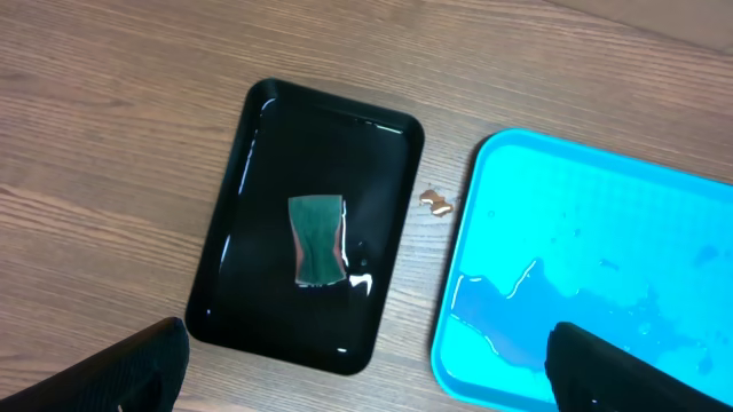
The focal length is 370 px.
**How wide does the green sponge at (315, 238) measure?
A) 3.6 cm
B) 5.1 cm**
B

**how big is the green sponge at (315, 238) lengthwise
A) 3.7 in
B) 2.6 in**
A

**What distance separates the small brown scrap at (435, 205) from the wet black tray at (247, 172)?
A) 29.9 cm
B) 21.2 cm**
B

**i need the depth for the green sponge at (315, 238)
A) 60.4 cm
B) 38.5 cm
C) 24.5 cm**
B

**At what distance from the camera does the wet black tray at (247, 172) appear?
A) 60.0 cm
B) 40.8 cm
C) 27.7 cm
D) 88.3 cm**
B

